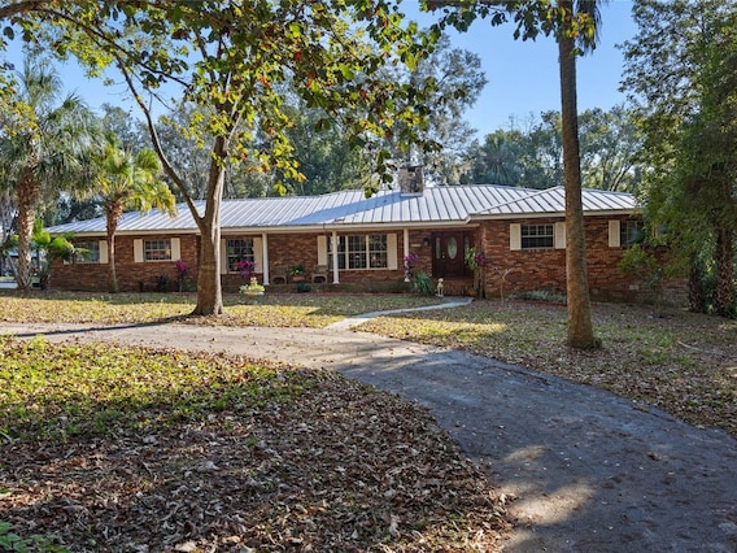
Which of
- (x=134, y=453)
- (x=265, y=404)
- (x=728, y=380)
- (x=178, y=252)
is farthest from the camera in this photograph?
(x=178, y=252)

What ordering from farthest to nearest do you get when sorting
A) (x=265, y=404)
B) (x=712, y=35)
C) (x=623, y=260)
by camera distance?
(x=623, y=260) → (x=712, y=35) → (x=265, y=404)

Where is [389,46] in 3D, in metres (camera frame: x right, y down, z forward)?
(0.15, -1.61, 3.59)

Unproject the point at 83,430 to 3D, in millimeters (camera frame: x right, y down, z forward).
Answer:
(-2238, 1208, 4068)

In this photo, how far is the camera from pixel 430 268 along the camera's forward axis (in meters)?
18.4

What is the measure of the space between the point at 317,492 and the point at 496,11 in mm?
3355

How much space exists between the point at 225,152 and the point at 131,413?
7.13 metres

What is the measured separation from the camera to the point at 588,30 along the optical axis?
3787 millimetres

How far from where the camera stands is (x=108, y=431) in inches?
161

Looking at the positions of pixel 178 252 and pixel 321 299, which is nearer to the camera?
pixel 321 299

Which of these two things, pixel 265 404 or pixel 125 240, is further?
pixel 125 240

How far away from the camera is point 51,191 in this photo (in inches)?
650

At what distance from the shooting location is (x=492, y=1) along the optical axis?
3480mm

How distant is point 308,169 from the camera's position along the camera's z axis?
1298 inches

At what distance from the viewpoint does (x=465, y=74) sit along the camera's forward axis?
28.6m

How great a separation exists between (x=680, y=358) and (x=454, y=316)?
5.19 m

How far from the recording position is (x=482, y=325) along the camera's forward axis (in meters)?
10.8

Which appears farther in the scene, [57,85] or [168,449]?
[57,85]

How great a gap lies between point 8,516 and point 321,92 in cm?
297

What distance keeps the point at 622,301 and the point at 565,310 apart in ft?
12.1

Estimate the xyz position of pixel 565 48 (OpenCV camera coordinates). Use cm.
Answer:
(302, -350, 790)

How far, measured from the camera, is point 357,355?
25.4 feet

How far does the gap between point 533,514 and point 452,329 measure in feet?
22.9
